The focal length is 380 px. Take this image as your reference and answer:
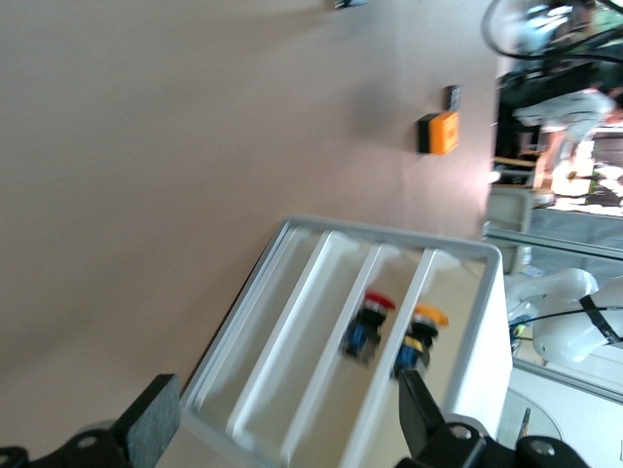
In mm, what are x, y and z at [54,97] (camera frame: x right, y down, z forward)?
(-205, -111, 295)

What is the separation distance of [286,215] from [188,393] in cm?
26.2

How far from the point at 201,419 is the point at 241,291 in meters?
0.159

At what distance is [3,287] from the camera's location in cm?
29.1

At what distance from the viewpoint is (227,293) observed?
0.480m

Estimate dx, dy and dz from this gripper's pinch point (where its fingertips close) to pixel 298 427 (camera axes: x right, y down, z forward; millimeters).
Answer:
(-6, 124, 205)

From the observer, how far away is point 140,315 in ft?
1.274

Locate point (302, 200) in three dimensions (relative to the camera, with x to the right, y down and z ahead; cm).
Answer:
(-1.8, -5.7, 56.7)

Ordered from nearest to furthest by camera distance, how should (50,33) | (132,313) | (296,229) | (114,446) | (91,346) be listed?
1. (114,446)
2. (50,33)
3. (91,346)
4. (132,313)
5. (296,229)

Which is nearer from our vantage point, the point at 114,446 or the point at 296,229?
the point at 114,446

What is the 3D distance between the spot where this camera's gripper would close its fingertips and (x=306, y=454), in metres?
0.248

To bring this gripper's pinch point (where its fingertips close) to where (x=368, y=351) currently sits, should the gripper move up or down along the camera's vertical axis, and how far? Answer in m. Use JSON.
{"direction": "down", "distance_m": 0.062}

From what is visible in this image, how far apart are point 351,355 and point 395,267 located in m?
0.119

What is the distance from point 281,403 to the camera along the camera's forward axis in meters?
0.412

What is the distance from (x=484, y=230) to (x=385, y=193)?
98.4 centimetres

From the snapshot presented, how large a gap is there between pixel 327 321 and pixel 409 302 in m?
0.116

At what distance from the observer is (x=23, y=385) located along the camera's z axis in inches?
12.39

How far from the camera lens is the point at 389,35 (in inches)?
26.88

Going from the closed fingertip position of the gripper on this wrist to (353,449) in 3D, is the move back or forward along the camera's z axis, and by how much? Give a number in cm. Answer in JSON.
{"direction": "forward", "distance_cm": 17.1}

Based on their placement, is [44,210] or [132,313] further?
[132,313]

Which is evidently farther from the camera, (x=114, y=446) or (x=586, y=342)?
(x=586, y=342)

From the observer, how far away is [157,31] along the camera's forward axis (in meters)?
0.349

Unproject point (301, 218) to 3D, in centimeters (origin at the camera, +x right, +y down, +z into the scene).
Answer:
(-1.8, -2.6, 51.4)

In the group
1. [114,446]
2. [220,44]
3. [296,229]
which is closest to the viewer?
[114,446]

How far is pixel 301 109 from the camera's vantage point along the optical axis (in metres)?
0.528

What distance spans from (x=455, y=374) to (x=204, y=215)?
1.001 feet

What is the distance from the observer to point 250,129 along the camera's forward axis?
1.512 feet
